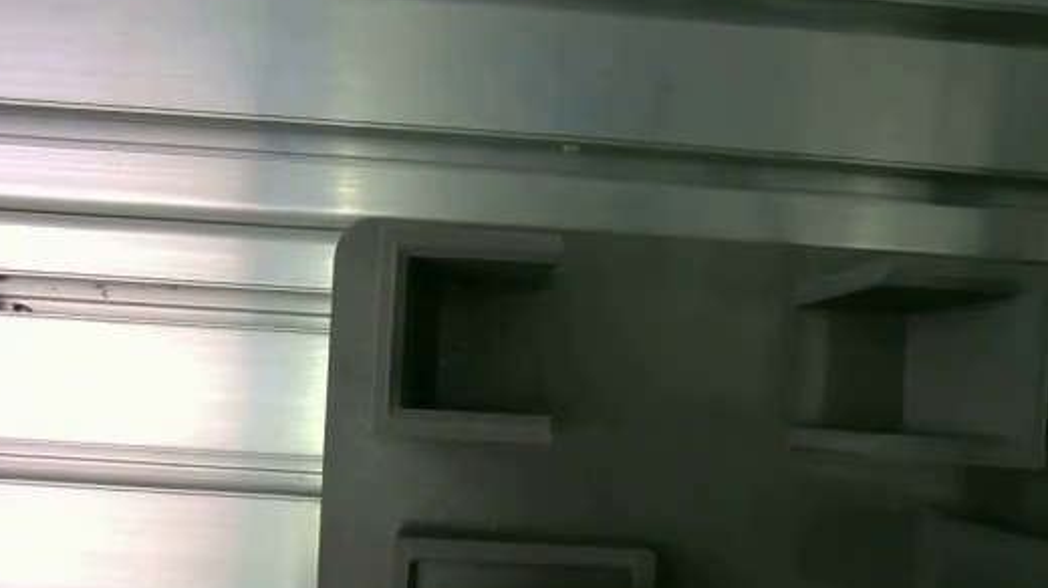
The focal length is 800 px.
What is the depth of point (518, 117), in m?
0.187
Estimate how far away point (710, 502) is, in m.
0.185
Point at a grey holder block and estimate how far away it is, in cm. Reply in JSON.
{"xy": [924, 355], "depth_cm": 17.8}
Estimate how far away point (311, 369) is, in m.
0.187
